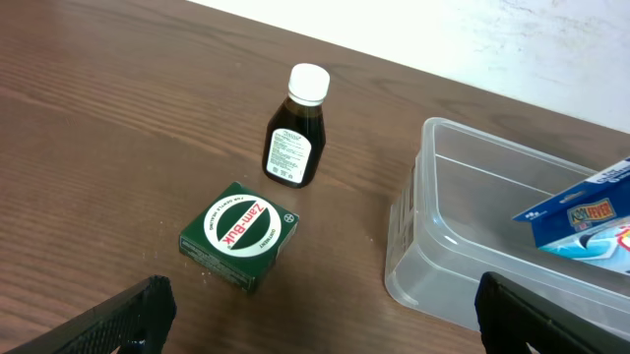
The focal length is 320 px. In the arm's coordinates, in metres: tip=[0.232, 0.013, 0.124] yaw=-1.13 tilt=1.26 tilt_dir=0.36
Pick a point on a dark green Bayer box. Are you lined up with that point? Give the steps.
Dark green Bayer box: pixel (234, 239)
Spot straight below the gripper: below the picture
Gap right in the picture ~ -0.032 m
Gap up in the picture ~ 0.088 m
Picture right, in the arm's axes = (cos(yaw), sin(yaw)) = (cos(-1.13), sin(-1.13)) = (0.427, -0.904)
Picture up, in the arm's axes = (-sin(yaw), cos(yaw)) = (0.904, 0.427)
Move = gap right * picture right + gap up * picture up = -0.032 * (0.427, -0.904) + 0.088 * (0.904, 0.427) = (0.066, 0.067) m
Target = tip + move = (0.232, 0.013) + (0.066, 0.067) = (0.298, 0.080) m
Distance to move = sqrt(0.066**2 + 0.067**2) = 0.094 m
Lined up (within 0.02 m)? 0.094 >= 0.02, so no
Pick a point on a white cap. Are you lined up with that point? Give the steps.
White cap: pixel (309, 80)
Spot straight below the gripper: below the picture
Gap right in the picture ~ 0.000 m
Gap up in the picture ~ 0.180 m
Picture right, in the arm's axes = (cos(yaw), sin(yaw)) = (cos(-1.13), sin(-1.13)) = (0.427, -0.904)
Picture up, in the arm's axes = (-sin(yaw), cos(yaw)) = (0.904, 0.427)
Move = gap right * picture right + gap up * picture up = 0.000 * (0.427, -0.904) + 0.180 * (0.904, 0.427) = (0.163, 0.077) m
Target = tip + move = (0.232, 0.013) + (0.163, 0.077) = (0.395, 0.090) m
Distance to move = sqrt(0.163**2 + 0.077**2) = 0.180 m
Lined up (within 0.02 m)? 0.180 >= 0.02, so no
